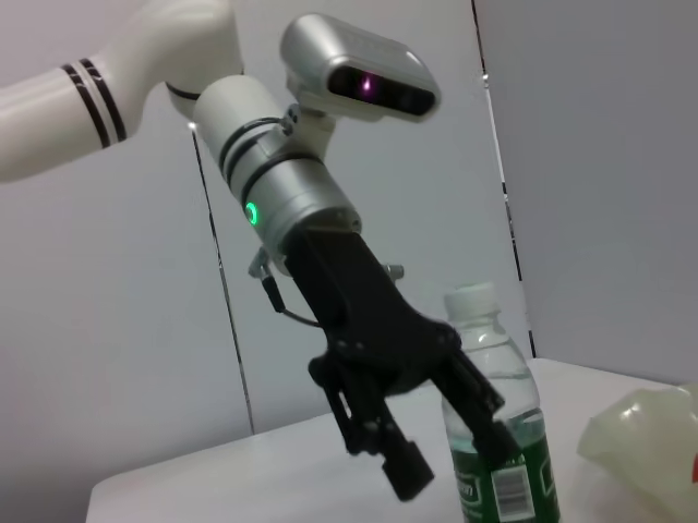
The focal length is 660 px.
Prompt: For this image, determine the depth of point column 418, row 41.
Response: 88.5 cm

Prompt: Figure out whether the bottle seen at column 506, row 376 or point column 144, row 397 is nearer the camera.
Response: The bottle seen at column 506, row 376

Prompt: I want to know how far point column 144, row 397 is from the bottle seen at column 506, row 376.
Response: 53.9 cm

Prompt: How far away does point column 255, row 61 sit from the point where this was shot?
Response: 82.6 cm

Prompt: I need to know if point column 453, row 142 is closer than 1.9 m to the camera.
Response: Yes

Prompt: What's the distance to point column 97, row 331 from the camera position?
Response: 78.5 cm

